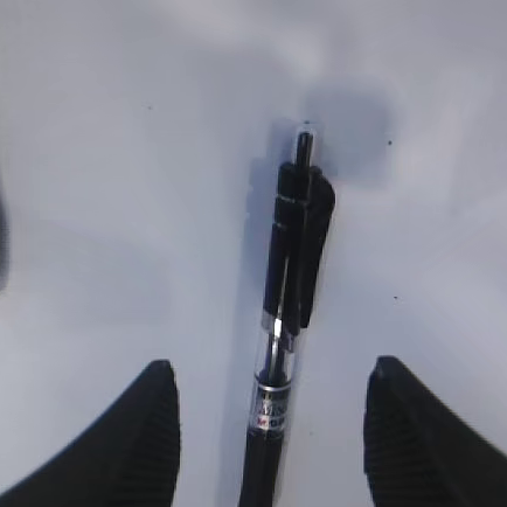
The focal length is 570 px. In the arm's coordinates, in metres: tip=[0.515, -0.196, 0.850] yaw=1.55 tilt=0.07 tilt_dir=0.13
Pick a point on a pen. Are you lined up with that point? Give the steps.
Pen: at (304, 202)
Where the gripper would land: (264, 272)
Error right in the picture ≈ 0.011 m
Error up in the picture ≈ 0.021 m
Picture right, in the arm's axes = (cos(yaw), sin(yaw)) = (cos(1.55), sin(1.55)) = (0.021, 1.000)
Picture up, in the arm's axes = (-sin(yaw), cos(yaw)) = (-1.000, 0.021)
Move = error right × picture right + error up × picture up = 0.011 × (0.021, 1.000) + 0.021 × (-1.000, 0.021) = (-0.021, 0.011) m
New position = tip + move = (0.515, -0.196) + (-0.021, 0.011) = (0.494, -0.185) m
Length of the move = √((-0.021)² + 0.011²) = 0.024 m
Lined up (within 0.02 m)? 0.024 ≥ 0.02, so no
